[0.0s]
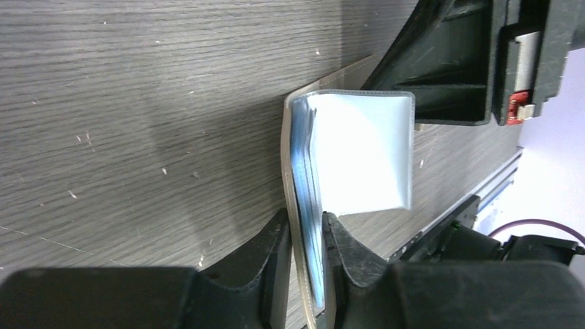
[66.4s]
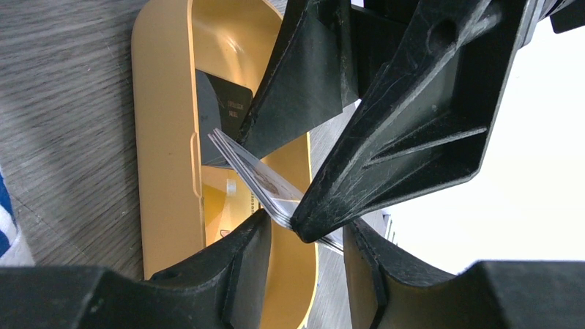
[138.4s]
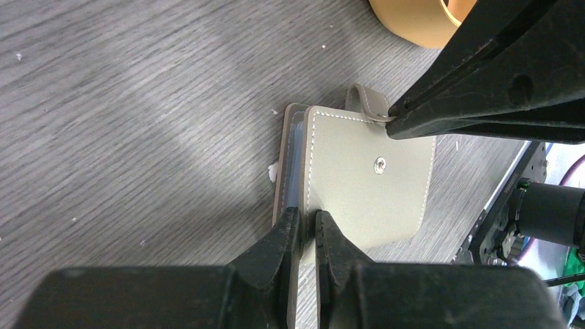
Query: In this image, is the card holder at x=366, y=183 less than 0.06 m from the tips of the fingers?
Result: yes
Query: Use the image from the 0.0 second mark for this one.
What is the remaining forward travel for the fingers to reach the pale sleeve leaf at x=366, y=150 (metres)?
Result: 0.039 m
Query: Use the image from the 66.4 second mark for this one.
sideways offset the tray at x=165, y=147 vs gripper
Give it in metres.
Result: 0.057 m to the left
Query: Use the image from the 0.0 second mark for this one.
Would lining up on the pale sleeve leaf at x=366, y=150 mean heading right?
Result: yes
